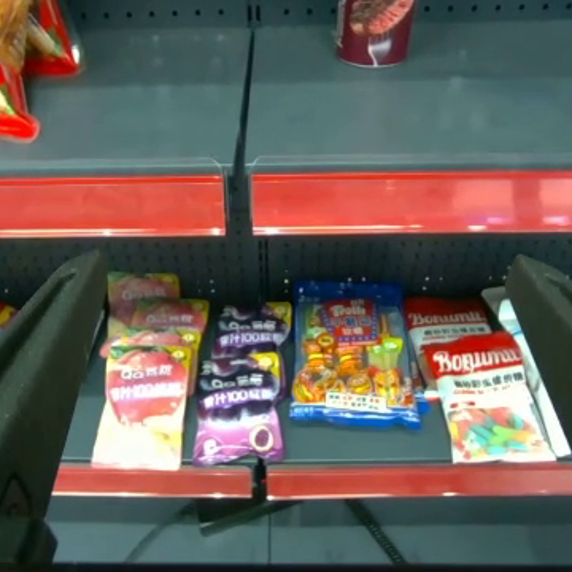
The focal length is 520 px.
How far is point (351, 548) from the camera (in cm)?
94.3
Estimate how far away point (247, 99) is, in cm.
45.1
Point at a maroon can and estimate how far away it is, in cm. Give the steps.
Pixel: (361, 30)
Endpoints: (337, 33), (410, 33)
Size in the image = 410 - 337 = 73 px
Real size: about 6.4 cm
Depth = focal length * real size / size in the image = 520 * 6.4 / 73 = 45.6 cm
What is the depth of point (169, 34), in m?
0.541
